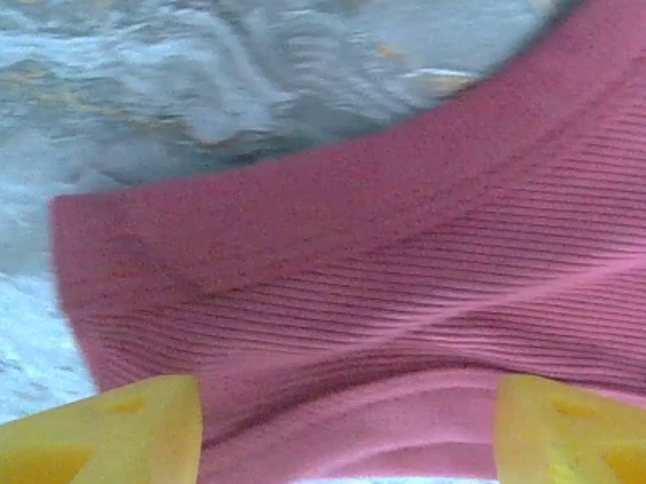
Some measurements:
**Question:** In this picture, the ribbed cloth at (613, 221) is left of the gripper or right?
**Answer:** right

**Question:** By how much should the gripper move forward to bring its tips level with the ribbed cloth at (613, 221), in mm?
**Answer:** about 33 millimetres

